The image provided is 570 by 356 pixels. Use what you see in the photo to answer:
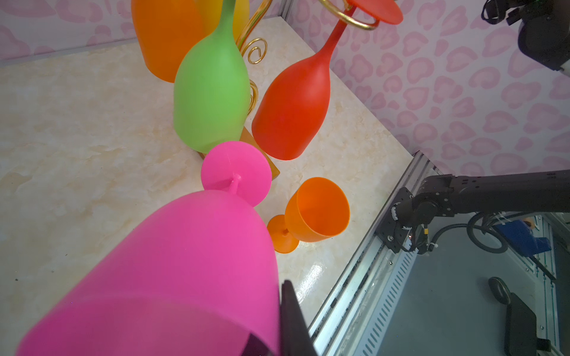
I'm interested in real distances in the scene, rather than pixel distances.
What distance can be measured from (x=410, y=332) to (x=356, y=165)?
377mm

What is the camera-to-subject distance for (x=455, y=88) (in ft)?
1.93

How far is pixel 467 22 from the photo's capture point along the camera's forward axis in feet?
1.69

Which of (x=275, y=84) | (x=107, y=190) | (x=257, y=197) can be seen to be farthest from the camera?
(x=107, y=190)

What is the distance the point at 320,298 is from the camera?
39.1 cm

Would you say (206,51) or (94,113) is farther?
(94,113)

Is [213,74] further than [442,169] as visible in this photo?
No

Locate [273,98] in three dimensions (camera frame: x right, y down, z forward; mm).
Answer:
(-4, -82, 221)

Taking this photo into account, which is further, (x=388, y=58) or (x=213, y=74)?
(x=388, y=58)

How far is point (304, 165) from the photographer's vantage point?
20.16 inches

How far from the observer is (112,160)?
1.197 ft

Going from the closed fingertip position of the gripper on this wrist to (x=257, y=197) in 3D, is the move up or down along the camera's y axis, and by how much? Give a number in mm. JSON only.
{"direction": "up", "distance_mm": 37}

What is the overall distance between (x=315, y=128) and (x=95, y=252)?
0.37 metres

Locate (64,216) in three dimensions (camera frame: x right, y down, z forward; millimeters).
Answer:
(-331, 56, 309)

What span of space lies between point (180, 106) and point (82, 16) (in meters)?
0.46

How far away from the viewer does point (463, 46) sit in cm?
53.7

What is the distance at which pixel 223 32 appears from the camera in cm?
15.8

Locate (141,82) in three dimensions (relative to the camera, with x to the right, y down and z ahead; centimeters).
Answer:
(-30.7, -20.2, 45.1)

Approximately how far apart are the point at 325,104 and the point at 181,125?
0.520 feet

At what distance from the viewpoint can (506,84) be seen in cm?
51.9

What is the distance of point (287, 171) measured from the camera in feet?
1.60

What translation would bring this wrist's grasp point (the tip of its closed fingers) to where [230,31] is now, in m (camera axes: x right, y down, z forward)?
(-0.037, -0.160, 0.065)

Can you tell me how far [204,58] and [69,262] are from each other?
34.2 cm

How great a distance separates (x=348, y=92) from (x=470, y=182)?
1.493 feet

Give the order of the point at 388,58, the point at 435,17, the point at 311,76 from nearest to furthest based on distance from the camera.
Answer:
the point at 311,76 → the point at 435,17 → the point at 388,58

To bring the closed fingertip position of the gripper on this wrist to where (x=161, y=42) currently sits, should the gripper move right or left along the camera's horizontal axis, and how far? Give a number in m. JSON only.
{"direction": "left", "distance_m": 0.136}

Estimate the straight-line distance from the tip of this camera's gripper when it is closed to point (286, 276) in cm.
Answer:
31.8
